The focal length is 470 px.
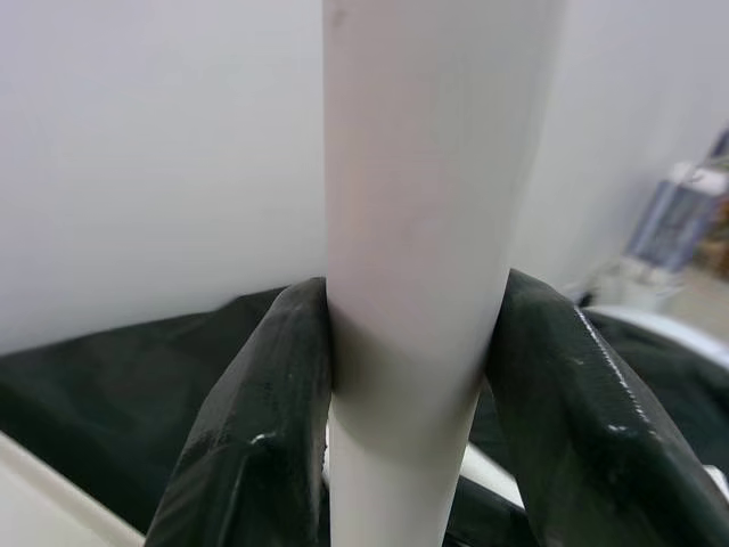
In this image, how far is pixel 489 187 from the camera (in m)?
0.066

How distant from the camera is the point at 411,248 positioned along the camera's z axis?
6.8cm

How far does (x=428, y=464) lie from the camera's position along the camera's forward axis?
91 millimetres

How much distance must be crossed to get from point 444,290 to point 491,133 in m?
0.023

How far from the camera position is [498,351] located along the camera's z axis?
7.8cm

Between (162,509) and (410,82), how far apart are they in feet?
0.203

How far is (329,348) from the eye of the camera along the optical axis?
83mm

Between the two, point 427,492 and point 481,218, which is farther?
point 427,492

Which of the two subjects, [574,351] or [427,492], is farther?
[427,492]

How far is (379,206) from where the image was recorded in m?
0.067

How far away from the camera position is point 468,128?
0.063 metres

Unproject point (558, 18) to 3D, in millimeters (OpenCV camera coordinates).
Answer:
(26, -34, 61)

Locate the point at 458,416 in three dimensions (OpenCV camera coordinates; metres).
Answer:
(0.017, 0.026, 0.086)

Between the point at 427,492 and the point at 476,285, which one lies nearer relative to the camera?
the point at 476,285

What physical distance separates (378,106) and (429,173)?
0.011 meters

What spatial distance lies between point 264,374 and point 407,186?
1.29 inches

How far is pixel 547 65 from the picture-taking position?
6.4 centimetres

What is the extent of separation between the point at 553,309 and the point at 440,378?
22 millimetres

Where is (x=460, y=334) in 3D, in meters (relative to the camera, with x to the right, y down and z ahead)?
(0.015, 0.010, 0.075)

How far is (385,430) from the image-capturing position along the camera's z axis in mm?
86
